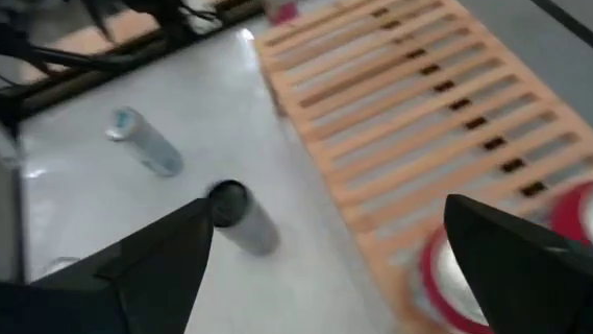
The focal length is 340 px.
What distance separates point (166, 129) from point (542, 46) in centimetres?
161.7

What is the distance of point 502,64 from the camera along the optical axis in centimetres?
37.1

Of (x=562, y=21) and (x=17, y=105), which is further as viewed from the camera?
(x=562, y=21)

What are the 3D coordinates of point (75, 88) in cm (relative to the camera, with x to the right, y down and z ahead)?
(-44.1, -15.7, 66.6)

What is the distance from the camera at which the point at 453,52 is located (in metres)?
0.384

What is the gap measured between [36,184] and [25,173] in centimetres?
4.0

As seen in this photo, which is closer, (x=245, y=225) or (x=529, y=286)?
(x=529, y=286)

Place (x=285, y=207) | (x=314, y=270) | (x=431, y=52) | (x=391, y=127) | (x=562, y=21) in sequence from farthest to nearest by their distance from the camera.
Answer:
1. (x=562, y=21)
2. (x=285, y=207)
3. (x=314, y=270)
4. (x=431, y=52)
5. (x=391, y=127)

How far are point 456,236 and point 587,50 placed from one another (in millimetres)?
1835

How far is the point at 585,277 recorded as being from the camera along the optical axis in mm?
62

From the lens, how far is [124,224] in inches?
21.31

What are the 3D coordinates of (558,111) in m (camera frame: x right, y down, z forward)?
(0.265, -0.056, 0.338)

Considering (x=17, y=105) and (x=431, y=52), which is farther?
(x=17, y=105)

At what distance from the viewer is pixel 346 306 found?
44.7 centimetres

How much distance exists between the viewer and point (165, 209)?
0.543m

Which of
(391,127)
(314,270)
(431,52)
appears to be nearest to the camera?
(391,127)

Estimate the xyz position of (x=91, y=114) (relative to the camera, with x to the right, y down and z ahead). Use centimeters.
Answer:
(-40.0, -10.2, 65.1)

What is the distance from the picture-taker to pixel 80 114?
2.149ft

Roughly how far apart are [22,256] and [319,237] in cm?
48.1

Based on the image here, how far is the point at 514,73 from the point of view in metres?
0.361

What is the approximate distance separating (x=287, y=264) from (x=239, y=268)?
0.070 meters

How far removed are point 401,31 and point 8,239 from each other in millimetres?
683

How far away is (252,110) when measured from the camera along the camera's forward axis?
0.599m
